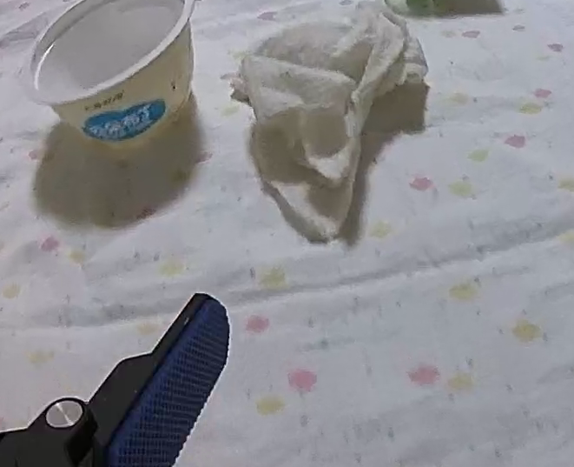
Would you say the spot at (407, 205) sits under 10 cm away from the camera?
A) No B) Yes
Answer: A
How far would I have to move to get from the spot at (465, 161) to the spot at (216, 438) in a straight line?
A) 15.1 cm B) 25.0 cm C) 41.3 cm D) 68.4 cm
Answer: A
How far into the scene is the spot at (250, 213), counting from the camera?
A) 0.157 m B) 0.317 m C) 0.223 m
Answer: C
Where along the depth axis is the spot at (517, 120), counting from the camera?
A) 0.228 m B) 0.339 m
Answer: A
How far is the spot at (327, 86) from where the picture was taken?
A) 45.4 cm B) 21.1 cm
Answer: B
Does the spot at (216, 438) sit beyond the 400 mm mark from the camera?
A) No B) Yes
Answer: A
